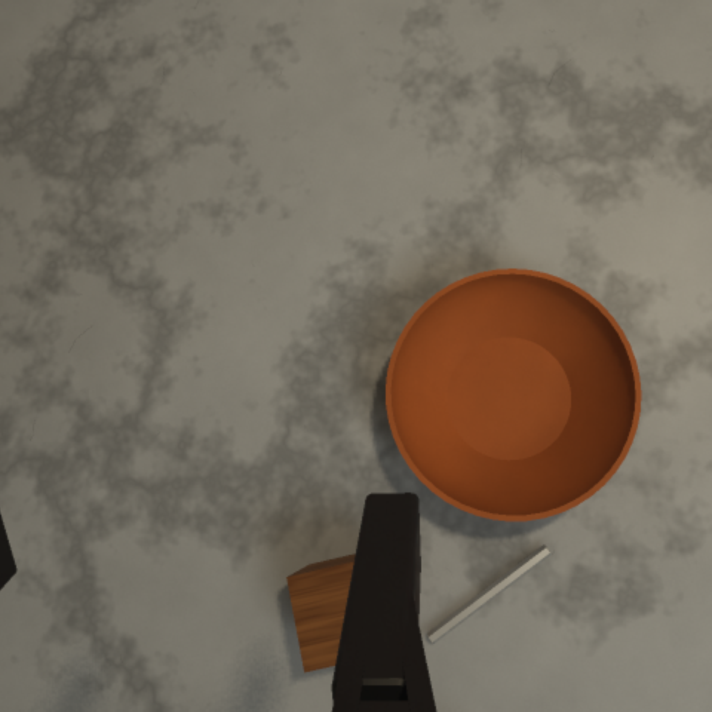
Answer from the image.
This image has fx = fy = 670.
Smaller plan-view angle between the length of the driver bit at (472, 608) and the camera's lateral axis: 35 deg
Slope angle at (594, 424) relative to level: 43 deg
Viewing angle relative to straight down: 14 deg
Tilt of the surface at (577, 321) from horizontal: 51 deg
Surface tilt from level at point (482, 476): 42 deg
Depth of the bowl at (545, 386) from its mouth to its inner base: 0.030 metres
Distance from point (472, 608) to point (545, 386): 0.116 metres
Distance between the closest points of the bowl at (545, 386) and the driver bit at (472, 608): 0.027 metres
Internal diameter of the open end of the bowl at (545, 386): 0.114 metres
